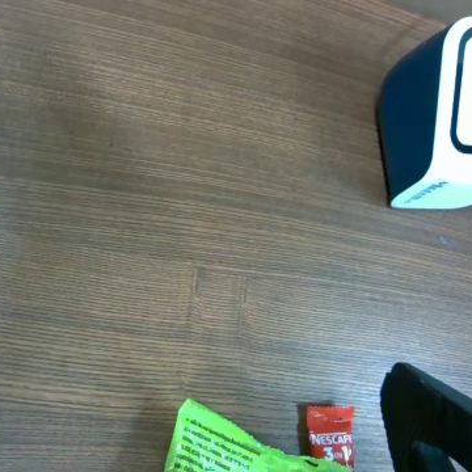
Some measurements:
Suppose a toy car drives from the white barcode scanner straight to the photo's right side. Does it have to cross the middle of the photo? -> No.
Sweeping the red sachet near (327, 420) farther from the white barcode scanner: fingers go on which side of the red sachet near (327, 420), left or right, in the camera view? -> Right.
Which would a vertical shutter slit moving right-to-left across the frame expose first, the green packet near (214, 446) or the red sachet near (327, 420)? -> The red sachet.
When handing tools across in bottom-to-top image order, which of the white barcode scanner or the green packet near (214, 446) passes over first? -> The green packet.
